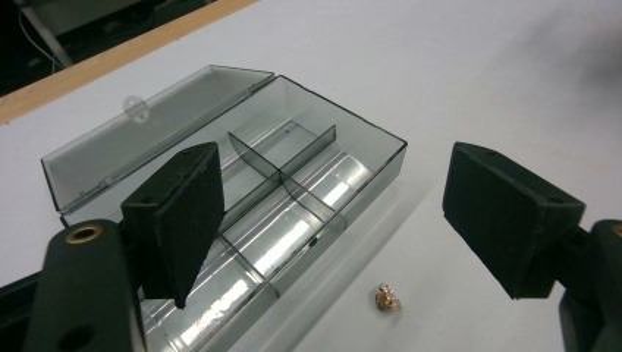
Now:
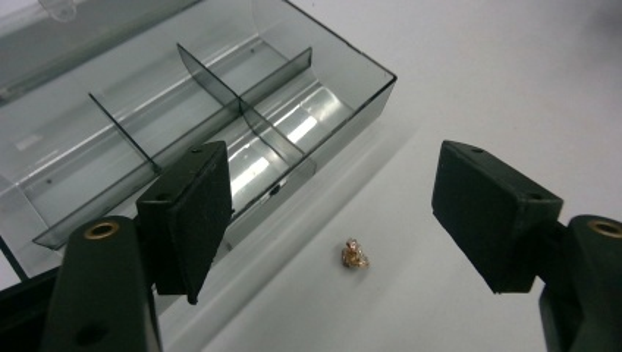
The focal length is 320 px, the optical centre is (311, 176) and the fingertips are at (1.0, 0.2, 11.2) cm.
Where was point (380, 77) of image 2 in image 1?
[393, 143]
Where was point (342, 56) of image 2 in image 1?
[360, 129]
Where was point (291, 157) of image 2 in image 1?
[325, 216]
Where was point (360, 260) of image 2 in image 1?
[393, 303]
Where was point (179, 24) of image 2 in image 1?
[230, 117]
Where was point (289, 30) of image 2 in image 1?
[316, 112]
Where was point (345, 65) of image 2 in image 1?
[364, 136]
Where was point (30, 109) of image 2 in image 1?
[122, 191]
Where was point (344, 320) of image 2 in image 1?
out of view
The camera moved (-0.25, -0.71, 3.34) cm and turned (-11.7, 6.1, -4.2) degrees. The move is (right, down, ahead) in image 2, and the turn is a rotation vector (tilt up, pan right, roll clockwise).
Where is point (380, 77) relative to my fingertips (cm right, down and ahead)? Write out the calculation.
Same point in image 1: (393, 143)
Lens distortion: small
Without the rotation = (393, 143) rotated by (11.7, -6.1, 4.2) degrees = (365, 81)
Shift in x = 365 − 380 = -15 px
Pixels from centre = 365 − 311 = 54 px
Depth = (focal length × move right − pixels from centre × move ahead) ÷ shift = (320 × (-0.25) − 54 × 3.34) ÷ (-15) = (-80 − 180.36) ÷ (-15) = -260.36 ÷ (-15) = 17.4 cm
Right of the camera = (x − centre x) × depth ÷ focal length = (380 − 311) × 17.4 ÷ 320 = 3.8 cm
Down from the camera = (y − centre y) × depth ÷ focal length = (77 − 176) × 17.4 ÷ 320 = -5.4 cm
From the fingertips = (right, down, depth) − fingertips = (3.8, -5.4, 17.4) − (1.0, 0.2, 11.2) = (2.8, -5.6, 6.2) cm
If I closed now, would that point be between the fingertips? no
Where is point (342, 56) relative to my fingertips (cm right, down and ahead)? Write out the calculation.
Same point in image 1: (360, 129)
Lens distortion: small
Without the rotation = (360, 129) rotated by (11.7, -6.1, 4.2) degrees = (333, 63)
Shift in x = 333 − 342 = -9 px, too small to triangulate
Estimated depth ≈ 18.8 cm
Right of the camera = (x − centre x) × depth ÷ focal length = (342 − 311) × 18.8 ÷ 320 = 1.8 cm
Down from the camera = (y − centre y) × depth ÷ focal length = (56 − 176) × 18.8 ÷ 320 = -7.0 cm
From the fingertips = (right, down, depth) − fingertips = (1.8, -7.0, 18.8) − (1.0, 0.2, 11.2) = (0.8, -7.2, 7.6) cm
If I closed now, would that point be between the fingertips? no
